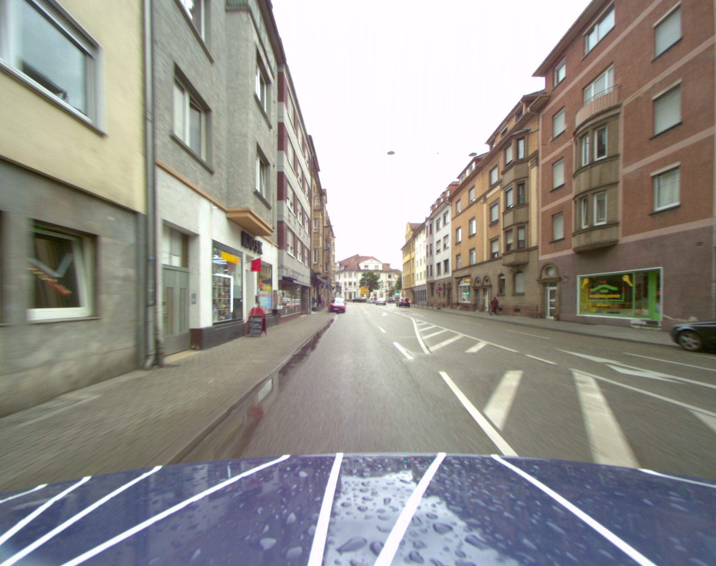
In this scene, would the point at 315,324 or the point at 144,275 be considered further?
the point at 315,324

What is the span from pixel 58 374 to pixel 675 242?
19.2 meters

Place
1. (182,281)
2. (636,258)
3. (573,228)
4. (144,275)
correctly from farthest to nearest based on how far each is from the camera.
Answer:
1. (573,228)
2. (636,258)
3. (182,281)
4. (144,275)

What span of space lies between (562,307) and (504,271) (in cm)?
780

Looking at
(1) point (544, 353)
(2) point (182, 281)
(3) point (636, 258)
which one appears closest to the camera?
(2) point (182, 281)

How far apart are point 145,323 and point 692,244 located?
59.2 feet

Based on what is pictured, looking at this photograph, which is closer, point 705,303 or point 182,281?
point 182,281

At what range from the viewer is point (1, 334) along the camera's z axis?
339 centimetres

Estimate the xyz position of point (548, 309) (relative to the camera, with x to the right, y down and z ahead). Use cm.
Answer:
(1263, 182, 2096)

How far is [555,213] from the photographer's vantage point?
20.2 meters

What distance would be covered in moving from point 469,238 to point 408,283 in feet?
123

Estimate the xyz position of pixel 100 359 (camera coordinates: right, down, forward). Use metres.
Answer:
(-4.38, 1.30, 4.81)

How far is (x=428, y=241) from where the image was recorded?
162 feet

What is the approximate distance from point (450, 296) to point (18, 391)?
41.4 meters

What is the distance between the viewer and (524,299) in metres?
23.4

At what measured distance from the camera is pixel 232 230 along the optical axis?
10.4 metres

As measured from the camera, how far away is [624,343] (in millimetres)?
12194

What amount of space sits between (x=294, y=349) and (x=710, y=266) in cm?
1499

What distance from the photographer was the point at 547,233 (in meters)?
20.9

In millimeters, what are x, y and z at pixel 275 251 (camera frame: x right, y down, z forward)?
(-4495, -1661, 16114)

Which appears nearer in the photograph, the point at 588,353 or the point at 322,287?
the point at 588,353

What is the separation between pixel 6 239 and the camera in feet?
11.5

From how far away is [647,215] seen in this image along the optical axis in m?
14.1
